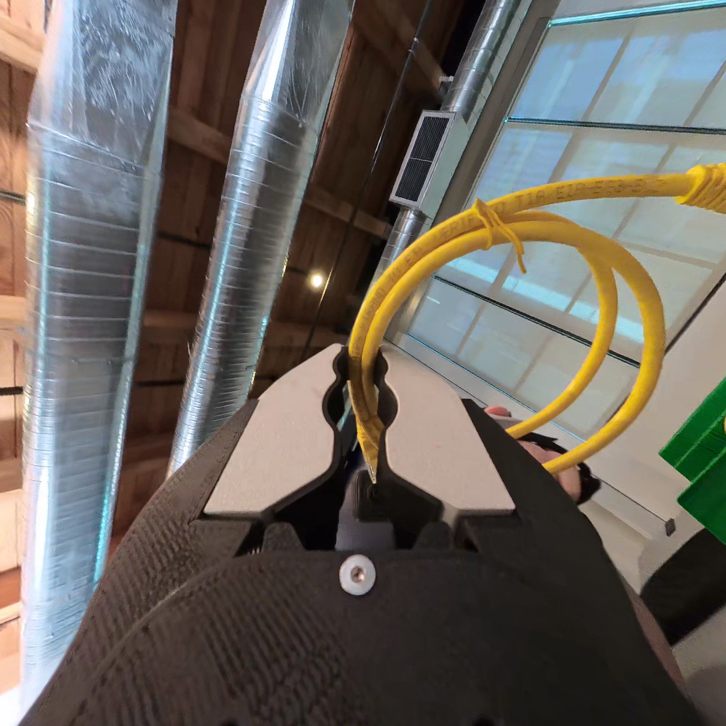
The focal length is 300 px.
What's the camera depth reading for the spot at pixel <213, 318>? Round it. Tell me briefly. Around 1.9 m.
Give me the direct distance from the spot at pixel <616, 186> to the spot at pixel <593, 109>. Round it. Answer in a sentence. The distance is about 3.6 m.
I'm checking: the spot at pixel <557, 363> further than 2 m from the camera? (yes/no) Yes.
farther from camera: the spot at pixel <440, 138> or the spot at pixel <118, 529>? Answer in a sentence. I think the spot at pixel <118, 529>.
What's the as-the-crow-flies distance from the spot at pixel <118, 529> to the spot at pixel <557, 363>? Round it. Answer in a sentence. They're about 4.5 m apart.
